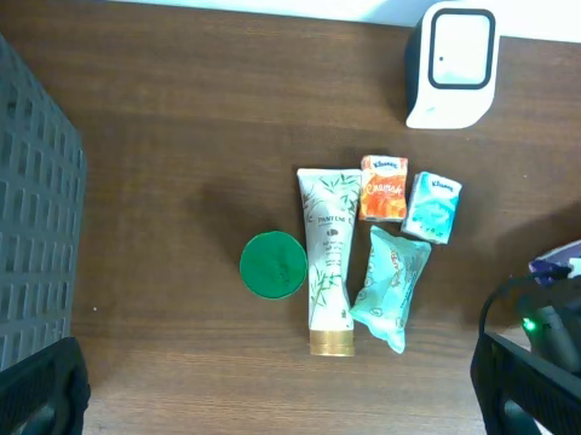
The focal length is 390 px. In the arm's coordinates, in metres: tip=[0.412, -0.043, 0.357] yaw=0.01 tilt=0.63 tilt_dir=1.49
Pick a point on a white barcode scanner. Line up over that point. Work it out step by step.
White barcode scanner: pixel (452, 53)
Going straight down, the gripper lands at: (261, 301)
Gap right in the picture ≈ 0.207 m
Gap up in the picture ≈ 0.274 m
Picture right, in the arm's axes = (cos(yaw), sin(yaw)) = (cos(0.01), sin(0.01)) = (1.000, 0.010)
Picture up, in the arm's axes = (-sin(yaw), cos(yaw)) = (-0.010, 1.000)
Move = gap right × picture right + gap up × picture up = 0.207 × (1.000, 0.010) + 0.274 × (-0.010, 1.000) = (0.204, 0.276) m
Target = tip + move = (0.412, -0.043) + (0.204, 0.276) = (0.616, 0.233) m
Length of the move = √(0.204² + 0.276²) = 0.343 m
Lined up before the move (within 0.02 m)? 0.343 ≥ 0.02, so no
